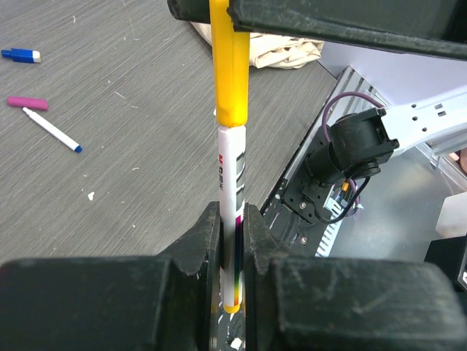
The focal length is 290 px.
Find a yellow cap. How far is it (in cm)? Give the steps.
Pixel: (230, 45)
Edges: (213, 64), (248, 62)
Span in the image = √((248 − 213)² + (64 − 62)²) = 35 px
Actual span ≈ 1.0 cm
Depth = focal length × actual span ÷ span in the image = 290 × 1.0 ÷ 35 = 8.3 cm
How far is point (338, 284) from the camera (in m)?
0.03
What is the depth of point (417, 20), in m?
0.08
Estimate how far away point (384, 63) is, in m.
0.62
